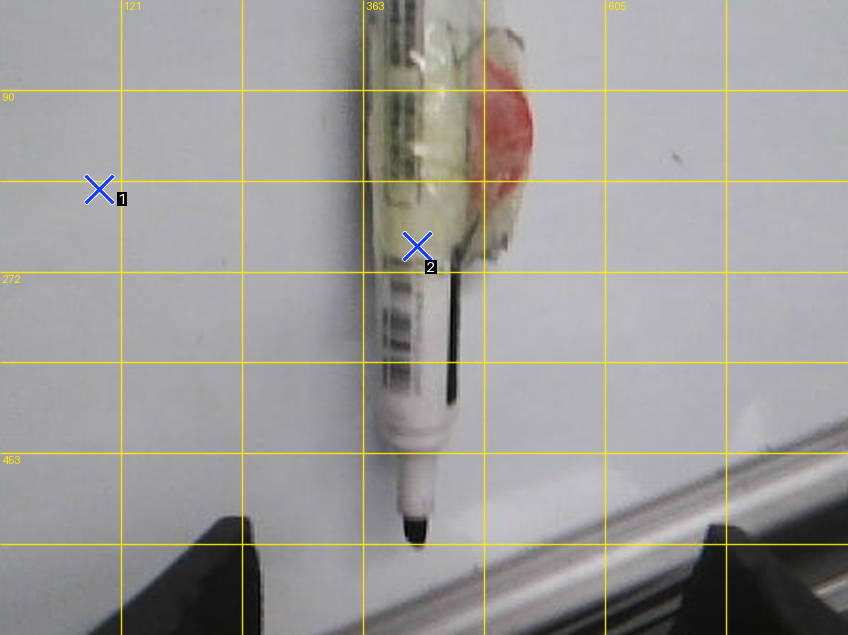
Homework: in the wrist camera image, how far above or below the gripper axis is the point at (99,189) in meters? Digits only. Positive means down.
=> -0.038
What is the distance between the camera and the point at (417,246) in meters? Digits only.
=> 0.152
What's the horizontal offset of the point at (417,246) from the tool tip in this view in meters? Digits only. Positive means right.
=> -0.009
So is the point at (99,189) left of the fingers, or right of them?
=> left
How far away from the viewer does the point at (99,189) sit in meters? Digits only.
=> 0.155
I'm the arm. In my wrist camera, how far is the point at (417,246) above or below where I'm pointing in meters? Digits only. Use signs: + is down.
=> -0.030
